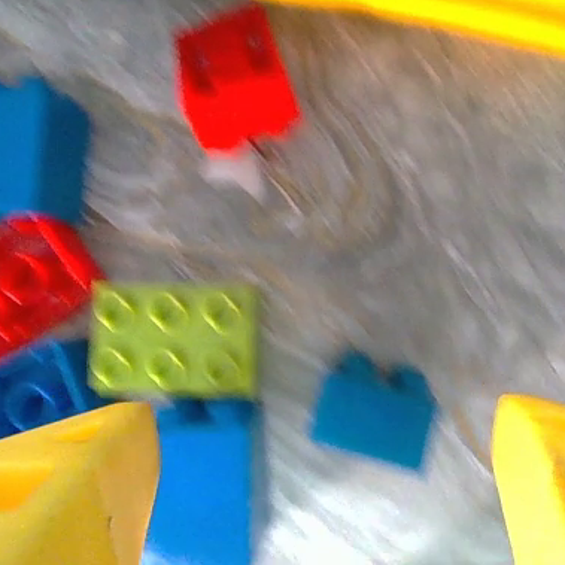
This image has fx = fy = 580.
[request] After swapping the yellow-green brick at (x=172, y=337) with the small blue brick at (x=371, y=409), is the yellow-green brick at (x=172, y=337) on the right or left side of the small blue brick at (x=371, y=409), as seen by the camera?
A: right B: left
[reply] A
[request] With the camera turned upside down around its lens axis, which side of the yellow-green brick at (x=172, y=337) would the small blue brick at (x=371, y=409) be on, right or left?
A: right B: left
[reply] B
